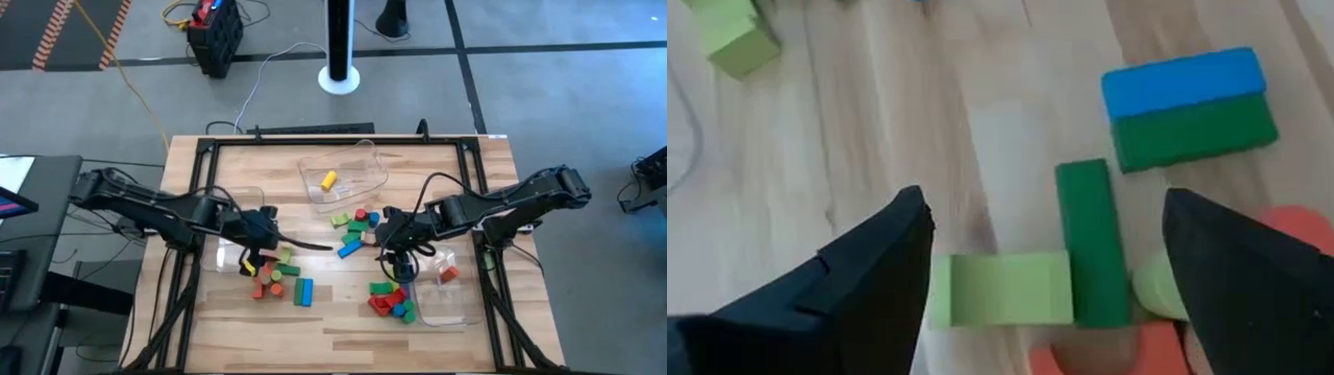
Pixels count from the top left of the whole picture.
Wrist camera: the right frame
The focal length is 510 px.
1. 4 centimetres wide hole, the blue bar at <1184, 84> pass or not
yes
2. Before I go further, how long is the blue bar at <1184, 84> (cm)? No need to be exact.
8 centimetres
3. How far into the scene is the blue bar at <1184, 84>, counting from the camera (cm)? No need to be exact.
25 centimetres
